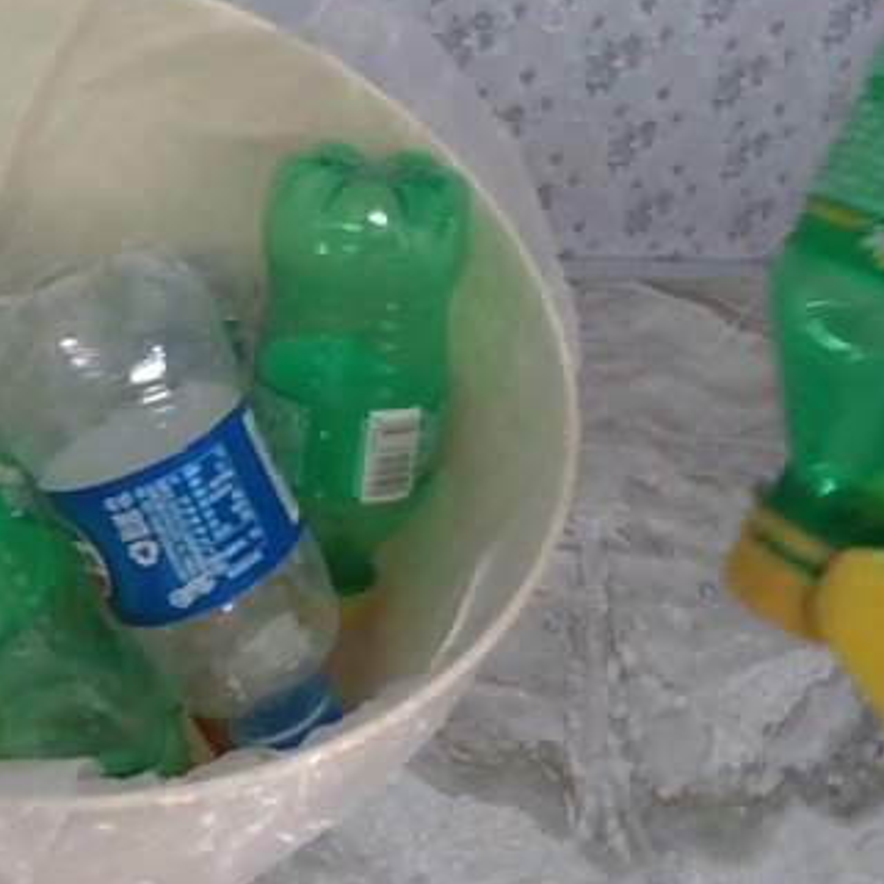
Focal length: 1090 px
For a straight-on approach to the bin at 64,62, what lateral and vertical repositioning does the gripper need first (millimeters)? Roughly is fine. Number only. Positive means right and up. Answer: [-128, 23]
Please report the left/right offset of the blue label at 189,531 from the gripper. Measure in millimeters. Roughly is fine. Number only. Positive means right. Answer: -66
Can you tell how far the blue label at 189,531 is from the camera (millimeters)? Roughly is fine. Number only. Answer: 267
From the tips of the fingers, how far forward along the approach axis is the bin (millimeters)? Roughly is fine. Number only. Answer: 295
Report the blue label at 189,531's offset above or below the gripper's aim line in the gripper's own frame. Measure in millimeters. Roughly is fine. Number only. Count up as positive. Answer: -70
